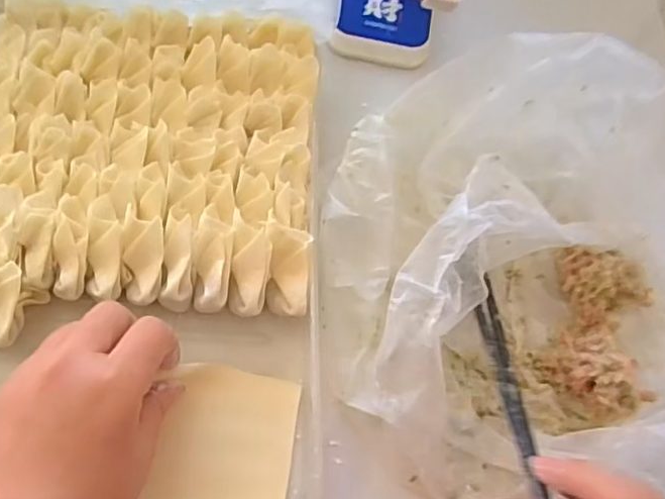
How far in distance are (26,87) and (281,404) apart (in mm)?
229

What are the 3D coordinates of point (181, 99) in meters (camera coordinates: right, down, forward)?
(-0.089, -0.086, 0.353)

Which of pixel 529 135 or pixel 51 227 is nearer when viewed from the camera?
pixel 51 227

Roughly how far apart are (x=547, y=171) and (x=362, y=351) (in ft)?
0.521

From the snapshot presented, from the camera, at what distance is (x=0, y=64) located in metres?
0.337

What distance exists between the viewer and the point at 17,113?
0.334 meters

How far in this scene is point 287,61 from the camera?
37.6 cm

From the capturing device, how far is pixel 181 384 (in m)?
0.314

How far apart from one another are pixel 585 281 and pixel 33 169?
0.310 metres

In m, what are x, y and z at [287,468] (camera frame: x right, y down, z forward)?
(-0.025, 0.114, 0.318)

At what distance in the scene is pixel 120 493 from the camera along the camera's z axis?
245mm

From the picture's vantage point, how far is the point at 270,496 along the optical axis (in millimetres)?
310

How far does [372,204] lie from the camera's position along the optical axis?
0.349 m

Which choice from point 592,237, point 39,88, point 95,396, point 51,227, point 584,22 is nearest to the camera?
point 95,396

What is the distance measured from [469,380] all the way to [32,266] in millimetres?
246

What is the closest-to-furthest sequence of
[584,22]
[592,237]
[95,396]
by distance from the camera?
[95,396], [592,237], [584,22]

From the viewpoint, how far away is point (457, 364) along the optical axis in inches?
14.24

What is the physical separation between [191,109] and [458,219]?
158 mm

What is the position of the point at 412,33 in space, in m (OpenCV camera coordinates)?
(0.050, -0.144, 0.443)

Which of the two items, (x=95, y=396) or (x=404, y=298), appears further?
(x=404, y=298)

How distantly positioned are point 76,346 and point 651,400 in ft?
0.945

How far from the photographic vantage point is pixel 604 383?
34.7 centimetres
